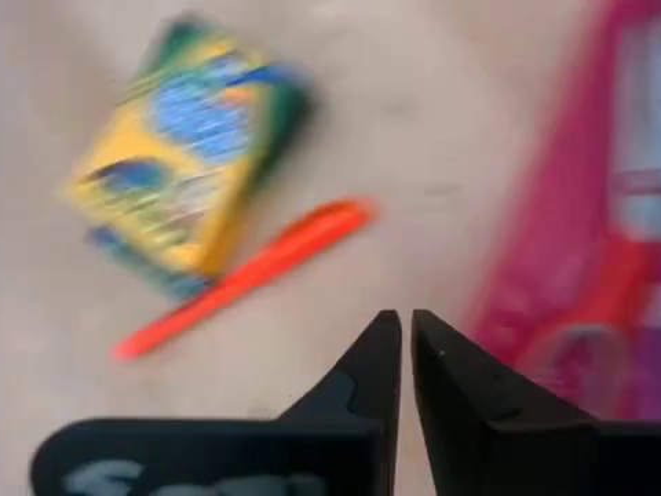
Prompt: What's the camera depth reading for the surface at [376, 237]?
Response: roughly 20.5 cm

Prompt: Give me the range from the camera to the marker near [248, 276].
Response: roughly 21.5 cm

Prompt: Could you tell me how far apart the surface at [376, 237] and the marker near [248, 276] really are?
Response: roughly 6.3 cm

